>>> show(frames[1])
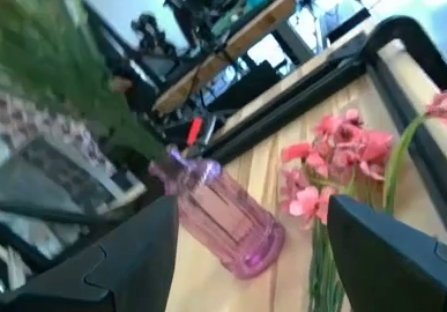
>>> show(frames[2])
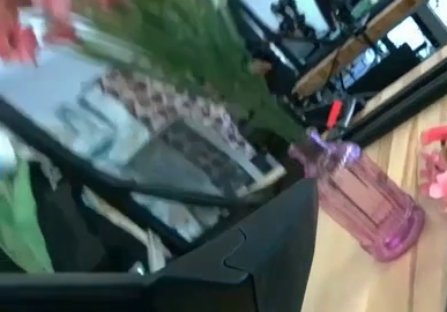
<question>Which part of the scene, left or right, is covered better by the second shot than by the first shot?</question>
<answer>left</answer>
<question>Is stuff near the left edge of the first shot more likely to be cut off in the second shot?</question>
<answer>no</answer>
